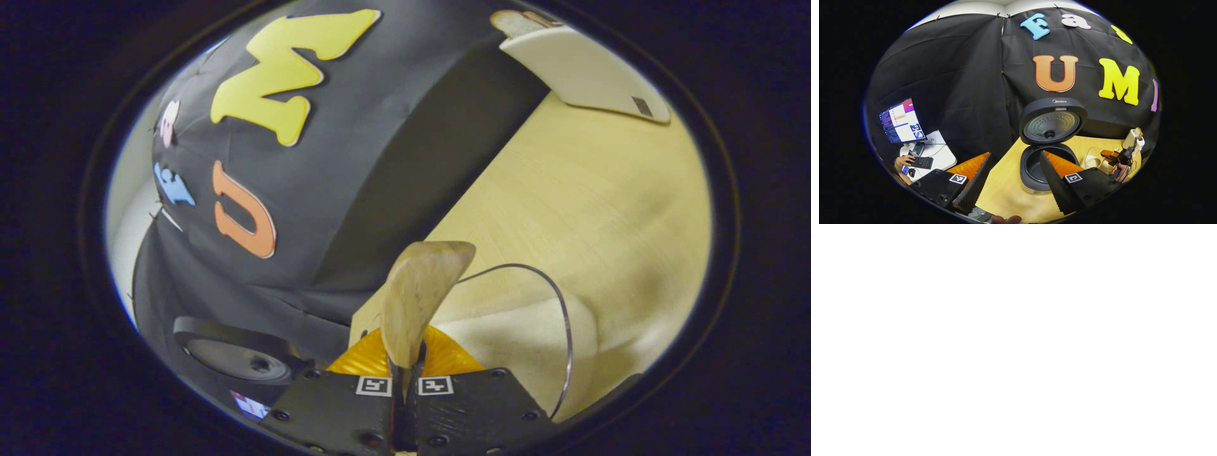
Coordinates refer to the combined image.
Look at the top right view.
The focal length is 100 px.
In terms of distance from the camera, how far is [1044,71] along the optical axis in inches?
23.94

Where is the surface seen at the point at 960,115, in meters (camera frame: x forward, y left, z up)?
(0.710, 0.455, -0.019)

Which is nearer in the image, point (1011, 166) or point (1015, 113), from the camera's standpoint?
point (1011, 166)

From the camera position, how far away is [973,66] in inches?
25.10

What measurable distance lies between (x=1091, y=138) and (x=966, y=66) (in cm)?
111.9

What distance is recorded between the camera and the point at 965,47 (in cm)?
52.0

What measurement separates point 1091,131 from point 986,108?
84.9 centimetres

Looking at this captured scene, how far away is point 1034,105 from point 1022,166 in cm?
24.5

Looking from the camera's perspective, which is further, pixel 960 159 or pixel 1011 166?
pixel 960 159

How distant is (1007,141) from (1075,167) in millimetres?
978

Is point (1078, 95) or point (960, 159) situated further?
point (960, 159)

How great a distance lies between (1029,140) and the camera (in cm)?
35.4

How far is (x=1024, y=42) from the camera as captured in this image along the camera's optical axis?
60.6 centimetres

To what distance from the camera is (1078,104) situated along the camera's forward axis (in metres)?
0.221

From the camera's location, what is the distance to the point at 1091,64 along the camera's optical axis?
0.390m

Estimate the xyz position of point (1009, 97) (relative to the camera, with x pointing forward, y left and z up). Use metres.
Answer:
(0.855, 0.063, 0.153)

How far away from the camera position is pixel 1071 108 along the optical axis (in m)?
0.224
